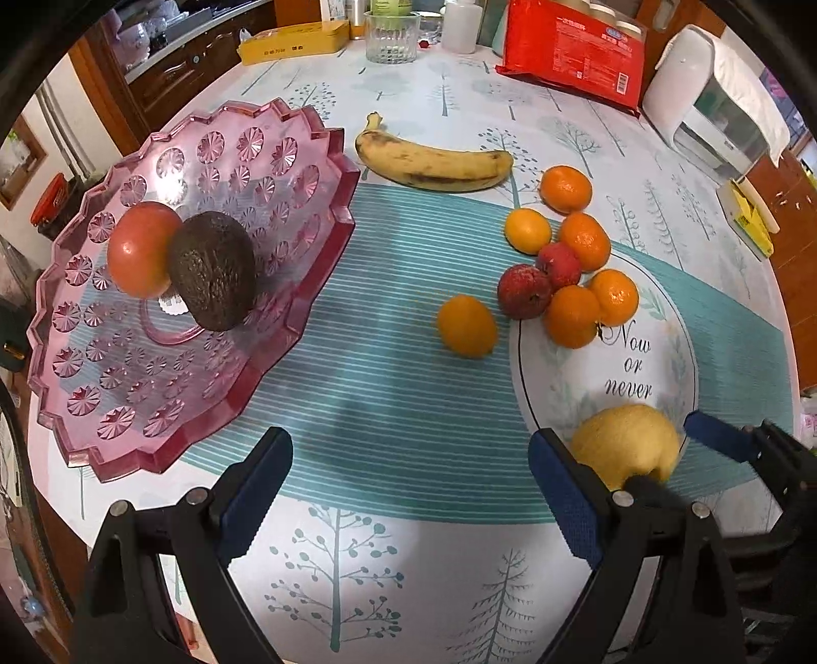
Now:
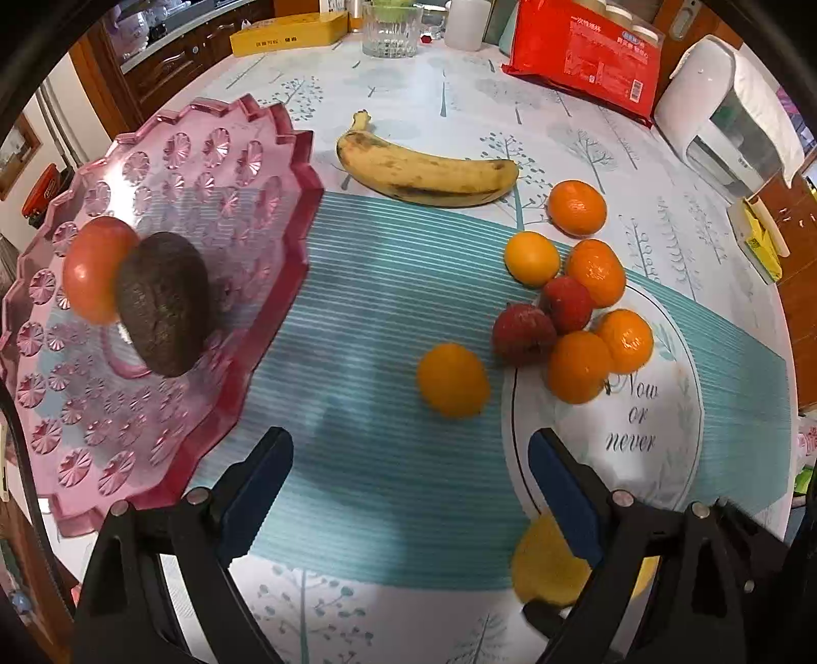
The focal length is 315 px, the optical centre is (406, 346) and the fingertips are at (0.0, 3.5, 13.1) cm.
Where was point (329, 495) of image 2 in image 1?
[361, 432]
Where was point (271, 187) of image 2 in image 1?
[309, 174]
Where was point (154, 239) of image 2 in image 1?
[202, 217]
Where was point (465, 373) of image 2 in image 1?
[476, 319]
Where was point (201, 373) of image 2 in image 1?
[249, 327]
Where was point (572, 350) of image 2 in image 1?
[566, 300]
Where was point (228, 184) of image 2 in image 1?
[264, 175]
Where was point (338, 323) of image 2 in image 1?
[366, 286]
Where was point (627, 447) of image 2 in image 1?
[625, 393]
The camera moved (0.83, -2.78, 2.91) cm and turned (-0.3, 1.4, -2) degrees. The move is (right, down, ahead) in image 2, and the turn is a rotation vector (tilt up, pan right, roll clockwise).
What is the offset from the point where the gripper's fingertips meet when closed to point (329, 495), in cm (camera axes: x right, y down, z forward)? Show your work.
In image 1: (361, 432)
Lens distortion: too large to triangulate
Depth ≈ 14.1 cm
Right of the camera ≈ -3.8 cm
Down from the camera ≈ 7.4 cm
Offset = (right, down, depth) - fingertips = (-3.8, 7.4, 14.1) - (0.0, 3.5, 13.1) = (-3.8, 3.9, 1.0) cm
Would closing now pinch that exact spot? no
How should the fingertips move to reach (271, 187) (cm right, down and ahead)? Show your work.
In image 1: (309, 174)
Lens distortion: too large to triangulate
Depth ≈ 13.6 cm
Right of the camera ≈ -6.9 cm
Down from the camera ≈ -8.1 cm
Offset = (right, down, depth) - fingertips = (-6.9, -8.1, 13.6) - (0.0, 3.5, 13.1) = (-6.9, -11.6, 0.5) cm
Would closing now pinch that exact spot? no
